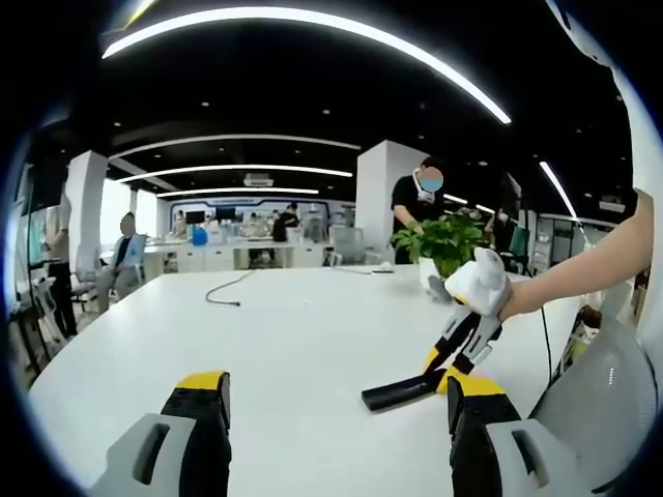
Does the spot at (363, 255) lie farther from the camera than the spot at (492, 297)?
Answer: Yep.
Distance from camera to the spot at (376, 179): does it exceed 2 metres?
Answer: Yep.
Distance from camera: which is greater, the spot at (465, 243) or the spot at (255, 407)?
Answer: The spot at (465, 243).
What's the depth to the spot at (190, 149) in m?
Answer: About 2.98 metres.
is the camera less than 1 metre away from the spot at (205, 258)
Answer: Nope.
